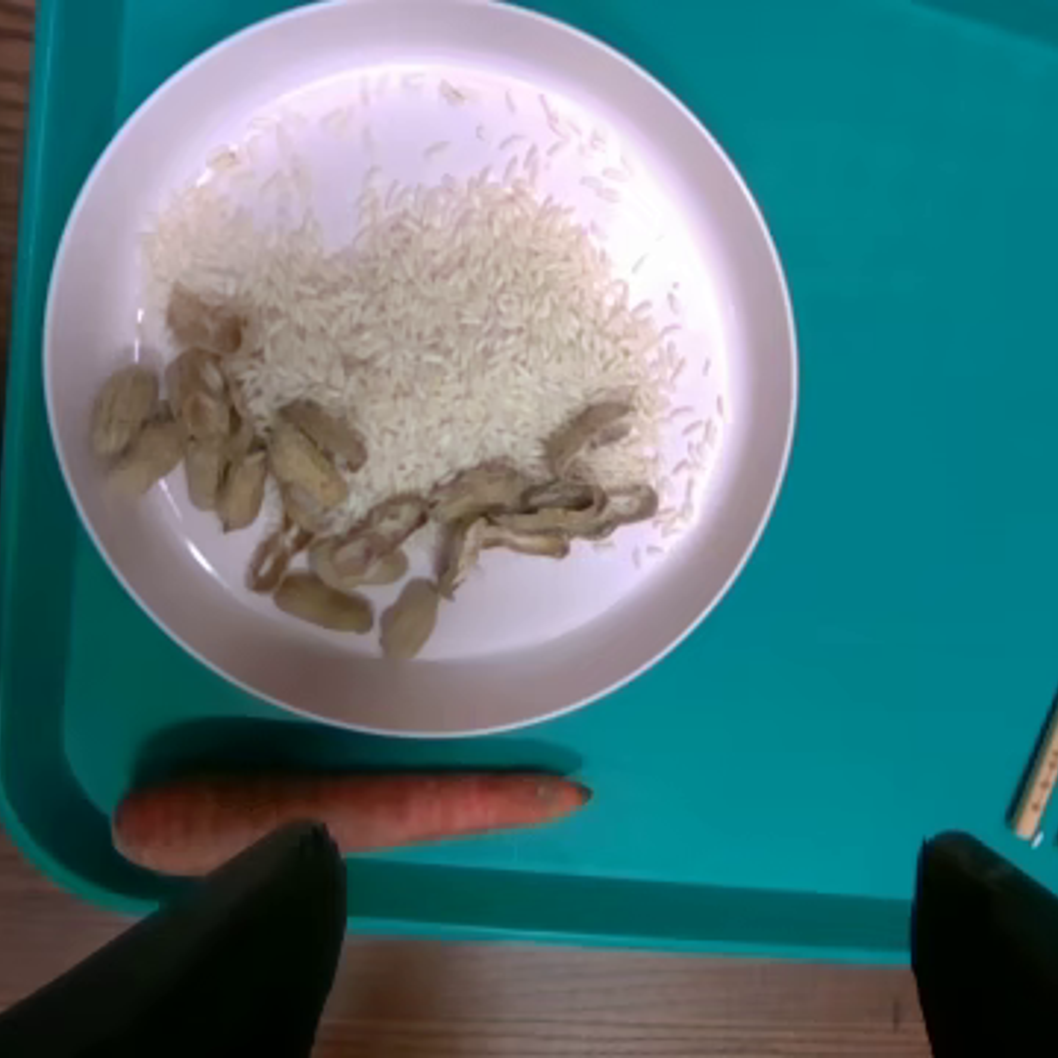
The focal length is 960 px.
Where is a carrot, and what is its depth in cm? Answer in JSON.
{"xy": [189, 821], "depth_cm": 25.4}
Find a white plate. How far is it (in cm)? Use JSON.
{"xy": [345, 86], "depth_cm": 23.1}
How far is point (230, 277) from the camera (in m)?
0.236
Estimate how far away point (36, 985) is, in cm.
28.1
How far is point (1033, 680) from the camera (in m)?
0.315
